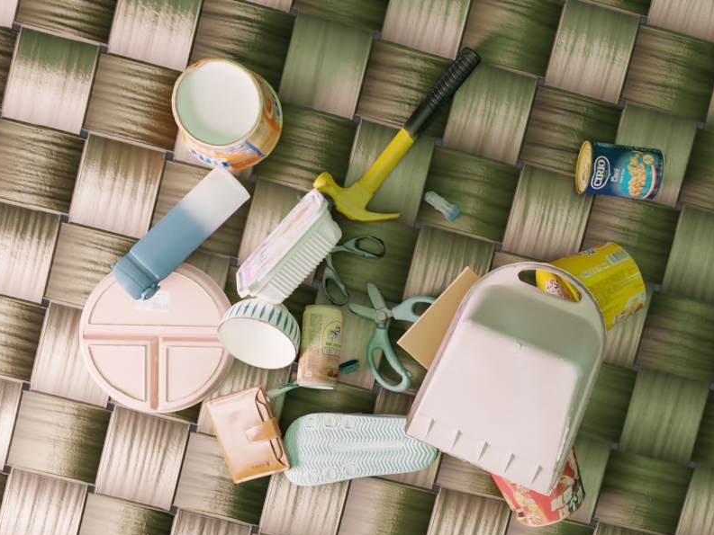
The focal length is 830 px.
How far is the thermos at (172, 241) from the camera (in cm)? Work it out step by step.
Edge pixels: (123, 290), (236, 178)
Physical size parallel to the image plane ~ 22.4 cm
Size in pixels = sqrt((236 - 123)**2 + (290 - 178)**2) = 159 px
Distance from the camera = focal length * physical size / size in pixels = 830 * 22.4 / 159 = 116.9 cm
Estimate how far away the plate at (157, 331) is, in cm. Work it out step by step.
Edge pixels: (81, 355), (231, 356)
Physical size parallel to the image plane ~ 21.9 cm
Size in pixels = sqrt((231 - 81)**2 + (356 - 355)**2) = 150 px
Distance from the camera = focal length * physical size / size in pixels = 830 * 21.9 / 150 = 121.2 cm
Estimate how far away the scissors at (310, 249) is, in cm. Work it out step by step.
Edge pixels: (330, 203), (251, 291)
Physical size parallel to the image plane ~ 17.5 cm
Size in pixels = sqrt((330 - 251)**2 + (291 - 203)**2) = 118 px
Distance from the camera = focal length * physical size / size in pixels = 830 * 17.5 / 118 = 123.1 cm
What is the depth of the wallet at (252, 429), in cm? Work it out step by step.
Edge pixels: (233, 392), (263, 477)
Physical size parallel to the image plane ~ 13.1 cm
Size in pixels = sqrt((263 - 233)**2 + (477 - 392)**2) = 90 px
Distance from the camera = focal length * physical size / size in pixels = 830 * 13.1 / 90 = 120.8 cm
